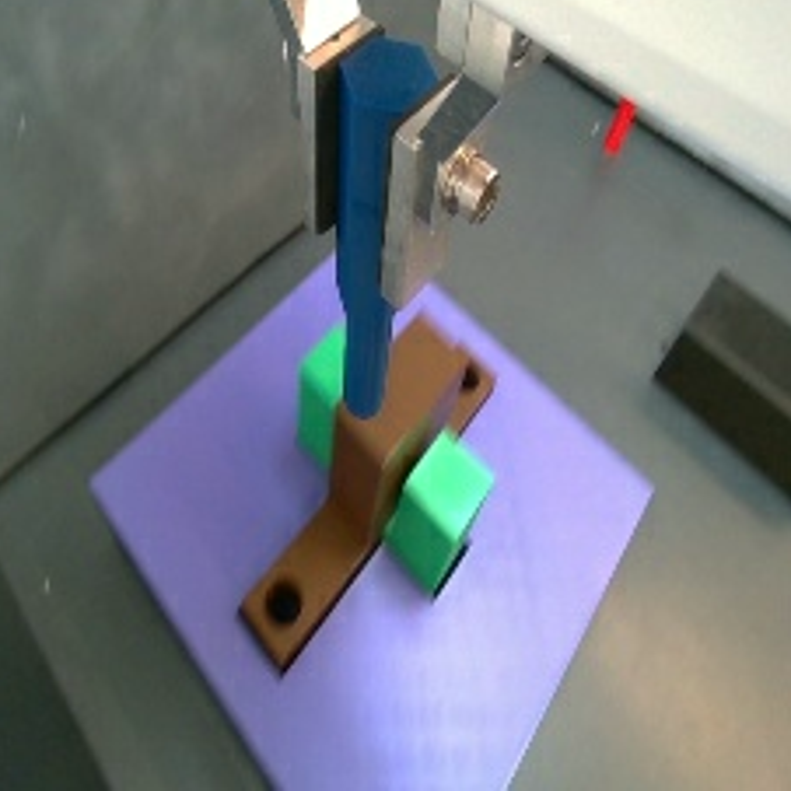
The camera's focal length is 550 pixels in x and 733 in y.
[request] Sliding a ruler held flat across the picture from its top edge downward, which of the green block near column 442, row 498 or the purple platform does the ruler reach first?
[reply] the green block
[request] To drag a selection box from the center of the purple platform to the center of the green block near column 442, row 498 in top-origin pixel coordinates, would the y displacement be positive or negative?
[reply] negative
